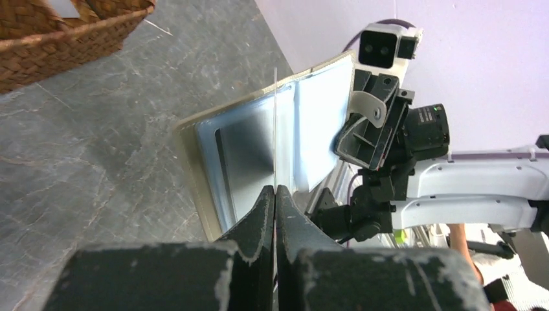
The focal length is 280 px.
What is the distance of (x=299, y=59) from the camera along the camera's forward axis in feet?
2.36

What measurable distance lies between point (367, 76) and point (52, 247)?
32.4 centimetres

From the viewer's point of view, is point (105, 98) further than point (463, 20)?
No

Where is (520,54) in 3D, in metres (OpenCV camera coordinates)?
(0.493, -0.207, 0.565)

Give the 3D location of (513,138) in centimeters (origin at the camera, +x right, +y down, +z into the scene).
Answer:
(54.2, -4.2, 64.2)

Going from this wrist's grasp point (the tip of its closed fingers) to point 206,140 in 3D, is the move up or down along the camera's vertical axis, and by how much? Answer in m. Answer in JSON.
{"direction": "up", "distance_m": 0.027}

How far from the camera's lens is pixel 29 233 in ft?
0.68

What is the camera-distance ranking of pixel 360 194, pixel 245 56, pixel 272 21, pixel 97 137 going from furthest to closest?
pixel 272 21, pixel 245 56, pixel 360 194, pixel 97 137

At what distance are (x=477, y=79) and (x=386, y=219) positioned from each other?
40.7 centimetres

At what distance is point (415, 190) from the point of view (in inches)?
15.88

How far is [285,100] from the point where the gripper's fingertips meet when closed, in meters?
0.06

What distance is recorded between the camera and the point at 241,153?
171 millimetres

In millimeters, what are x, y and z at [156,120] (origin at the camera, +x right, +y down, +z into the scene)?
(-145, -42, 329)

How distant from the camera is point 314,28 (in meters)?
0.68

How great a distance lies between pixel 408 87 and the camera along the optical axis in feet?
2.17

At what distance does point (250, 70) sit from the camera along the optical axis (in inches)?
21.38

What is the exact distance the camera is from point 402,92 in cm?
30.5

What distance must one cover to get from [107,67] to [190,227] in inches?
7.76

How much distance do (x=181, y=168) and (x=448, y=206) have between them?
39.2 centimetres

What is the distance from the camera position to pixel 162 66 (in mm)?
363

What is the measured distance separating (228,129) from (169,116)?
0.22 meters

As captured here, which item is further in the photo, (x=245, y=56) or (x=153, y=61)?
(x=245, y=56)

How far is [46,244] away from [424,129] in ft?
1.32

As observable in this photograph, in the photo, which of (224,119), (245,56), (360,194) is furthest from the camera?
(245,56)

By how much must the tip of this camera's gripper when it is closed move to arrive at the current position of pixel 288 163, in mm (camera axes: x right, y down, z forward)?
(9, -13, 60)

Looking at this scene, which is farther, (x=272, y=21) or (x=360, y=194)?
(x=272, y=21)

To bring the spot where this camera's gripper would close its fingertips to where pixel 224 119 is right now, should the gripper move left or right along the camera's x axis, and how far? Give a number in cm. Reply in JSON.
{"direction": "left", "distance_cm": 2.8}
